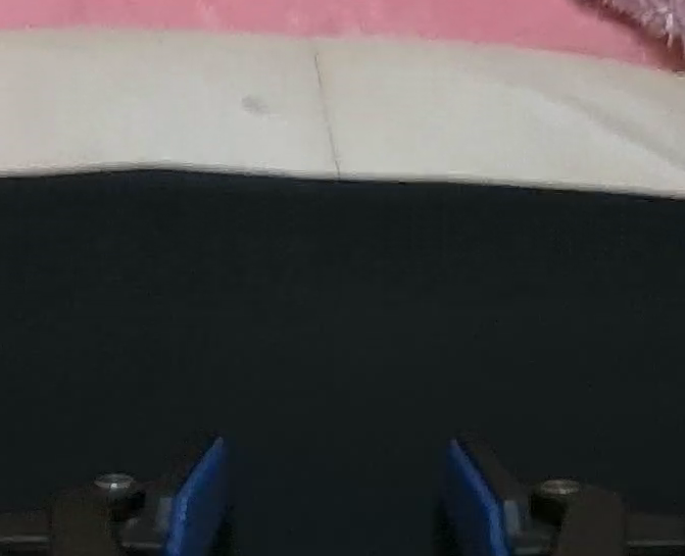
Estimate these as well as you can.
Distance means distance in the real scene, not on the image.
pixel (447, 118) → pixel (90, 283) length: 15 centimeters.
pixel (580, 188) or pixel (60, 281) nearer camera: Pixel (60, 281).
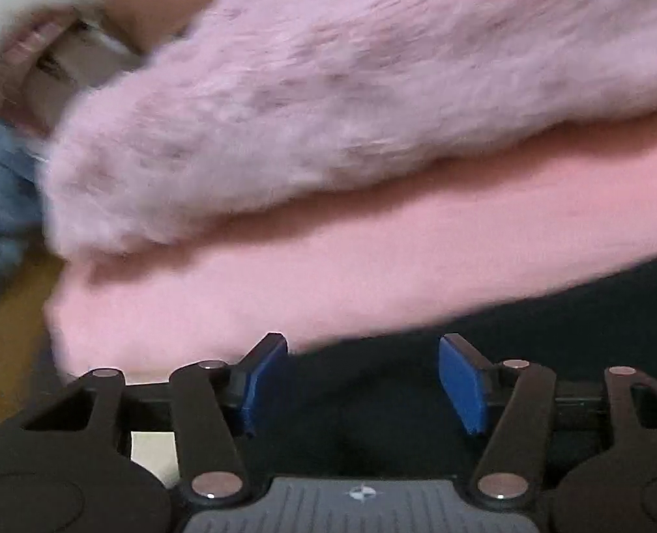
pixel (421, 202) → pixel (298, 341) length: 11 centimeters.
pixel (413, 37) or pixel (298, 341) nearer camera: Pixel (413, 37).
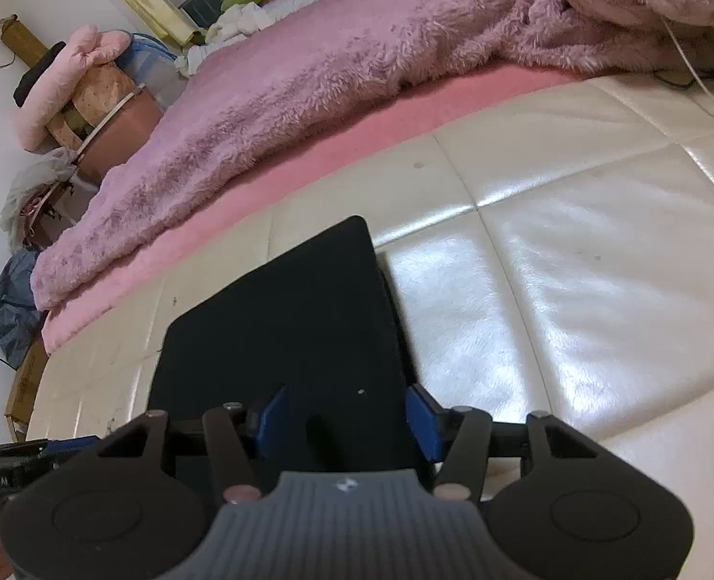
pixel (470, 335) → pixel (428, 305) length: 4 centimeters.
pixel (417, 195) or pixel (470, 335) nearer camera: Pixel (470, 335).
